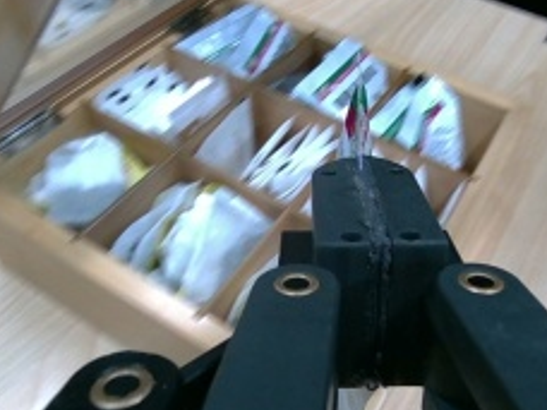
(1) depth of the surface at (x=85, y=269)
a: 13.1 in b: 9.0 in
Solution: b
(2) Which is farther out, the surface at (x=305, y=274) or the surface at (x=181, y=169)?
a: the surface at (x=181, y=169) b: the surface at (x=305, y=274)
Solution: a
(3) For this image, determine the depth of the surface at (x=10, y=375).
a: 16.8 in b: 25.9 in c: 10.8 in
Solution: c
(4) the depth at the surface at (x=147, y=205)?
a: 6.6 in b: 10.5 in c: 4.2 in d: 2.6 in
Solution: b
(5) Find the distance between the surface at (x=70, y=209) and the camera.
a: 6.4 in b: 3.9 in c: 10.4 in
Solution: c
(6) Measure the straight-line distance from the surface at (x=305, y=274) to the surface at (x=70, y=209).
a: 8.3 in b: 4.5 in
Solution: a
